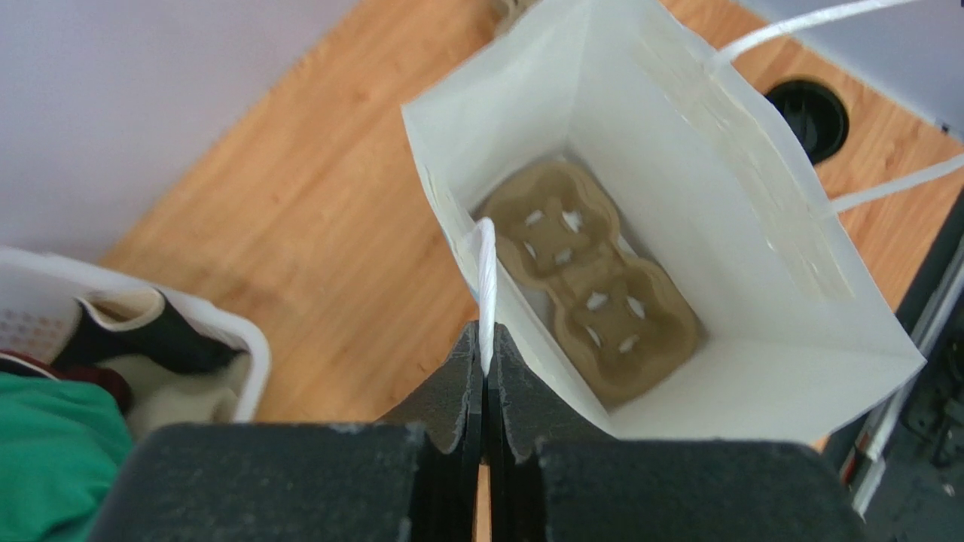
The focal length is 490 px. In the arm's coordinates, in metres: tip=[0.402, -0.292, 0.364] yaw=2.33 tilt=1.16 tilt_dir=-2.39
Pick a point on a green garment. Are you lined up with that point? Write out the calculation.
Green garment: pixel (65, 437)
Going straight down, the gripper lands at: (479, 393)
Gap right in the picture ≈ -0.250 m
Gap up in the picture ≈ -0.040 m
Picture right, in the arm's axes = (cos(yaw), sin(yaw)) = (cos(2.33), sin(2.33)) = (-0.688, 0.725)
Picture up, in the arm's axes = (-sin(yaw), cos(yaw)) = (-0.725, -0.688)
Move = gap right · picture right + gap up · picture up = -0.250 · (-0.688, 0.725) + (-0.040) · (-0.725, -0.688) = (0.201, -0.154) m
Target = tip + move = (0.402, -0.292) + (0.201, -0.154) = (0.603, -0.446) m
Length of the move = √(0.201² + (-0.154)²) = 0.253 m
Lined up (within 0.02 m)? 0.253 ≥ 0.02, so no
